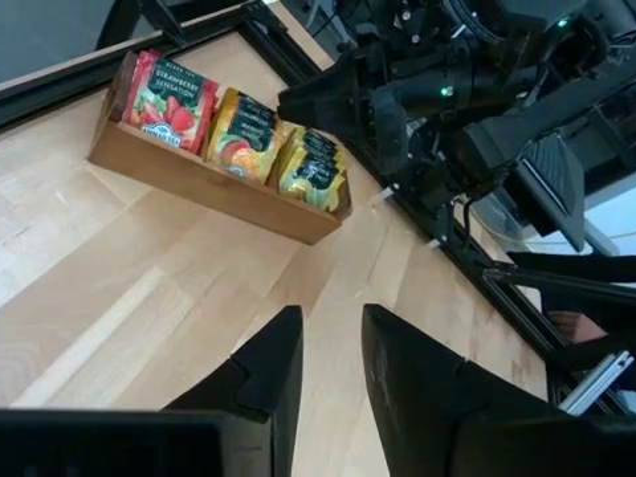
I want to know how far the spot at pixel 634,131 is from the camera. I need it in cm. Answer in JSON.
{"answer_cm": 292.0}
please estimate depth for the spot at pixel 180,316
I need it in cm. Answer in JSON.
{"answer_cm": 33.0}
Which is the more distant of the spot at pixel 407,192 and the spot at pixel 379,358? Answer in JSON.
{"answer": "spot at pixel 407,192"}
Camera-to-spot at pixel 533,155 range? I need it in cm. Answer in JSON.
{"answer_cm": 107.9}
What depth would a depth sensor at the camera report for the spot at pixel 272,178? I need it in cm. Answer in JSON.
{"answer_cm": 42.3}
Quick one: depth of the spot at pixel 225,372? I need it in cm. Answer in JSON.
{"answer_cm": 6.5}
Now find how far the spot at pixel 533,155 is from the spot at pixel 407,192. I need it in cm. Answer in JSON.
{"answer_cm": 60.2}
